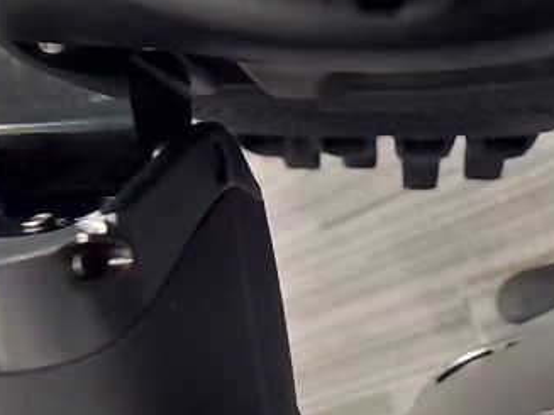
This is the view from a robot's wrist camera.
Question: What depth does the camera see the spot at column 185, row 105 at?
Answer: 0.070 metres

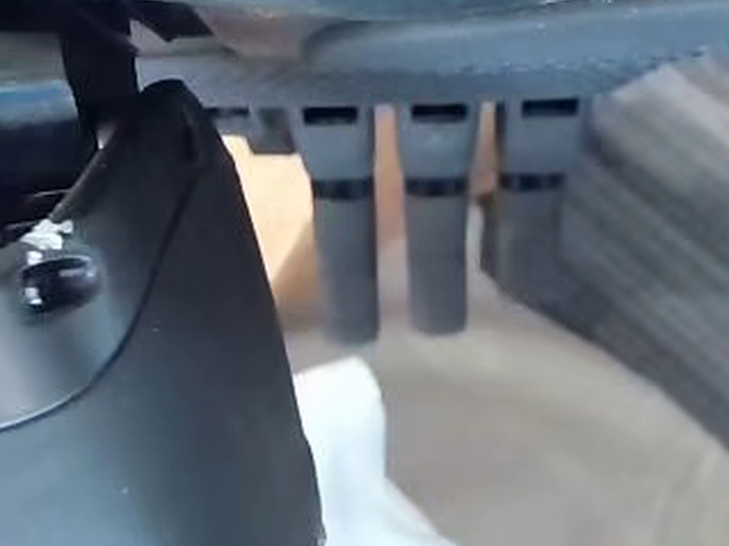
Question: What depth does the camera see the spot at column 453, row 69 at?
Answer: 0.078 metres

